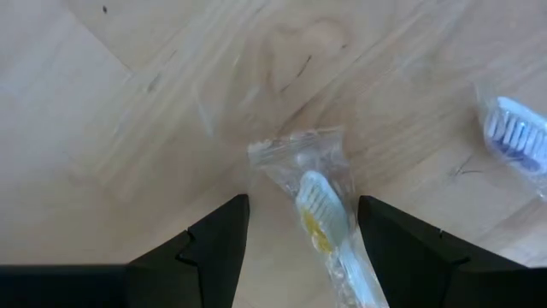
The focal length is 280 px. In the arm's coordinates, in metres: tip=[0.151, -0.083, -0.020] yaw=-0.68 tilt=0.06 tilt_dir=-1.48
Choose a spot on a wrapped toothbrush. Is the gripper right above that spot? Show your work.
Wrapped toothbrush: at (318, 214)
Going straight down, the gripper lands at: (301, 204)
Offset right in the image ~ 0.006 m
Offset up in the image ~ 0.001 m
Image right, in the arm's axes = (cos(yaw), sin(yaw)) = (cos(-0.68), sin(-0.68)) = (0.778, -0.629)
Image up, in the arm's axes = (-sin(yaw), cos(yaw)) = (0.629, 0.778)
Move = offset right * image right + offset up * image up = 0.006 * (0.778, -0.629) + 0.001 * (0.629, 0.778) = (0.005, -0.003) m
Goal = tip + move = (0.151, -0.083) + (0.005, -0.003) = (0.156, -0.086) m
Length of the move = sqrt(0.005**2 + (-0.003)**2) = 0.006 m
Lined up (within 0.02 m)? 0.006 < 0.02, so yes
